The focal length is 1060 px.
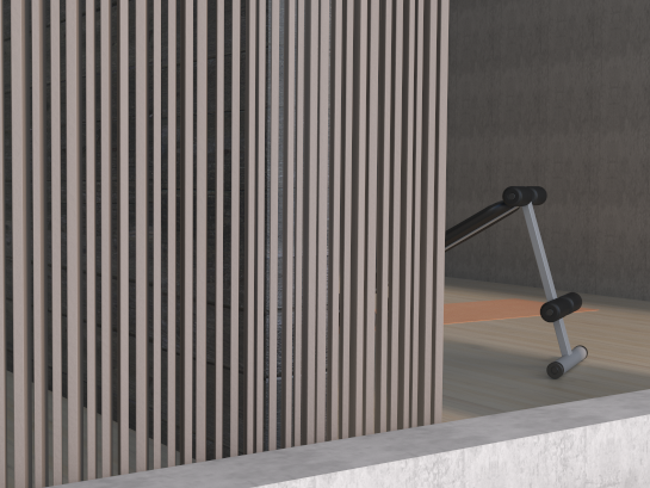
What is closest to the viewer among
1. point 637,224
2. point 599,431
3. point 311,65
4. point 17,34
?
point 17,34

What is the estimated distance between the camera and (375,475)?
6.07ft

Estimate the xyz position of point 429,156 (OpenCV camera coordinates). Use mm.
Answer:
(214, -178, 2152)

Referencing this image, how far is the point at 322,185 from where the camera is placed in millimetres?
2009

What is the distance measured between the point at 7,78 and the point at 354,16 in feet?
7.92

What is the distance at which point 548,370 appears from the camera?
409cm

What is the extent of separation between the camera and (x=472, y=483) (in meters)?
1.98

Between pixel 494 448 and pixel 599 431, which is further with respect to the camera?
pixel 599 431

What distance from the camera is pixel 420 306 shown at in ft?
7.23

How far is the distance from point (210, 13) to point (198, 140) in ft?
3.22

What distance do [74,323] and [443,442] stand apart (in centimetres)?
73

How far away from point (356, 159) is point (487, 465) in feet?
2.11

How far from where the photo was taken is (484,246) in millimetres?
8156

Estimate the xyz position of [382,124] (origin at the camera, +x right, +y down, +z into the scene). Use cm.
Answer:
(11, -24, 210)

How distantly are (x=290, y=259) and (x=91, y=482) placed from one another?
0.53 m

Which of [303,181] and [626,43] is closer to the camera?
[303,181]

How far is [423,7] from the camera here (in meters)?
2.17

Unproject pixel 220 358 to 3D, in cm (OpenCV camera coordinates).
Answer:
(-19, 21, 190)

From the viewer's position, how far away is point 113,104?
10.7ft

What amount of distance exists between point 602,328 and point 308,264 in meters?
3.85

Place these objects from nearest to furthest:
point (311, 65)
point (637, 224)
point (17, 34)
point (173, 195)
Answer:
point (17, 34), point (173, 195), point (311, 65), point (637, 224)

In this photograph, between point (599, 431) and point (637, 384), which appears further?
point (637, 384)

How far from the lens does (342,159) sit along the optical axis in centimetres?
207
